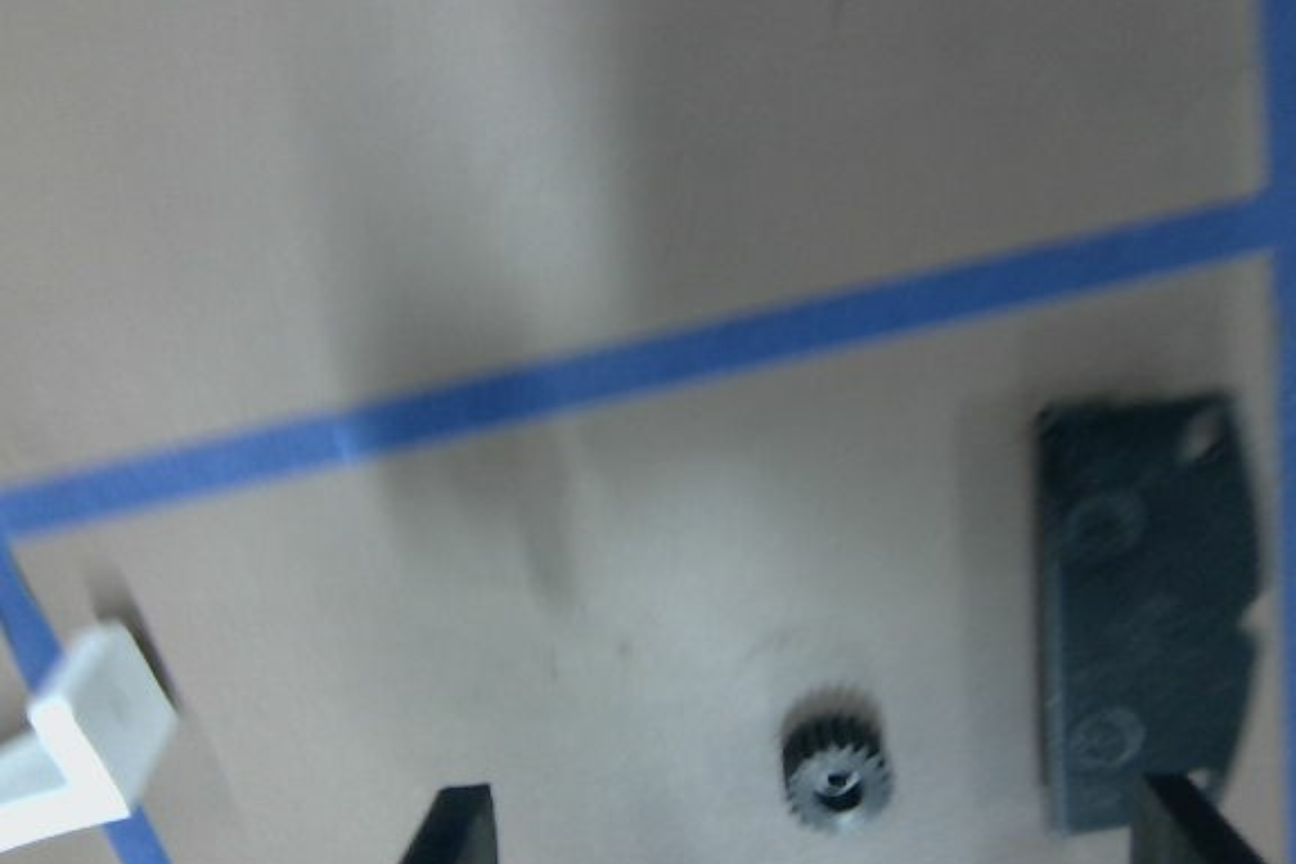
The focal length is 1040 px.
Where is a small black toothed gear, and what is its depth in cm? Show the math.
Location: (838, 772)
Edges: (825, 717), (847, 829)
Size in the image = √((847 − 825)² + (829 − 717)²) = 114 px
True size ≈ 2.2 cm
Depth = focal length × true size / size in the image = 1040 × 2.2 / 114 = 20.1 cm
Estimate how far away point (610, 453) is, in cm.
19.1
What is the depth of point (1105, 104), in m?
0.17
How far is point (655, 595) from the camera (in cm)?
20.1
